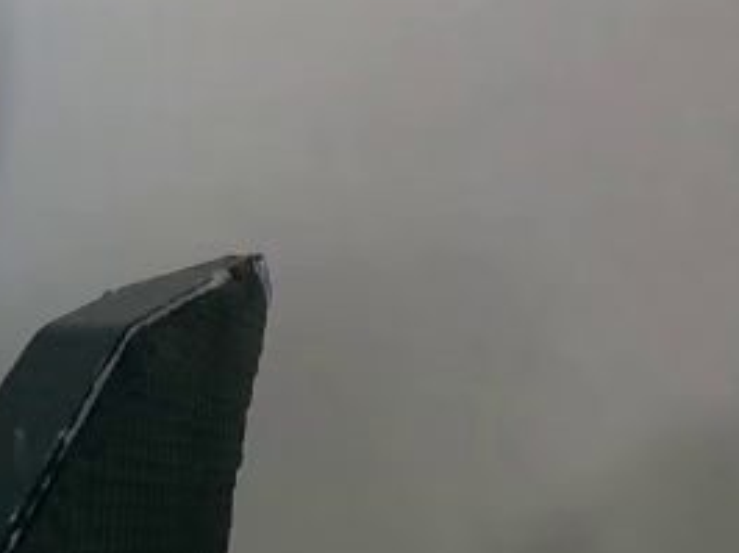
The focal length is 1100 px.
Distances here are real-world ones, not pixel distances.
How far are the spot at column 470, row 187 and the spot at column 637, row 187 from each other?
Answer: 0.8 inches
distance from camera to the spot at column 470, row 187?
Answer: 5.6 inches
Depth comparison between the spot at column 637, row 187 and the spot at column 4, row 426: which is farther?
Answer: The spot at column 637, row 187
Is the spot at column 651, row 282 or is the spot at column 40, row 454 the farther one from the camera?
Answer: The spot at column 651, row 282
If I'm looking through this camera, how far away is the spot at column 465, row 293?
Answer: 5.2 inches
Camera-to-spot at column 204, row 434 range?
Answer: 3.5 inches
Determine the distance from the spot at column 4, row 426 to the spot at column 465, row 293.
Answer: 2.8 inches
